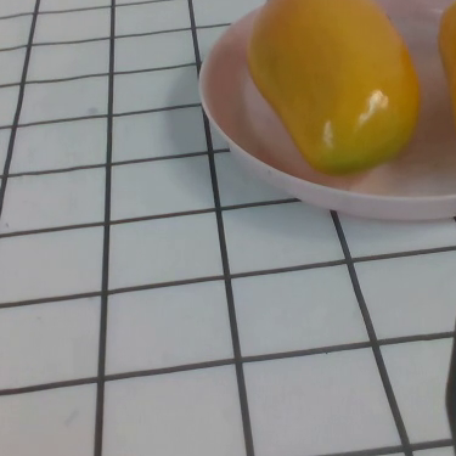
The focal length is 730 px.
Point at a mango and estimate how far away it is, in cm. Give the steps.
Pixel: (328, 62)
Opposite edges: (276, 112), (396, 31)
Apparent span = √((396 - 276)² + (112 - 31)²) = 145 px
Actual span ≈ 6.1 cm
Depth = focal length × actual span / apparent span = 730 × 6.1 / 145 = 30.7 cm
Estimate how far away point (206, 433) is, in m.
0.236
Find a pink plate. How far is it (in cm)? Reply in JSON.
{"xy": [440, 179], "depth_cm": 30.9}
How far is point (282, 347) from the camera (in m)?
0.258
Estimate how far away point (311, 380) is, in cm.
24.7
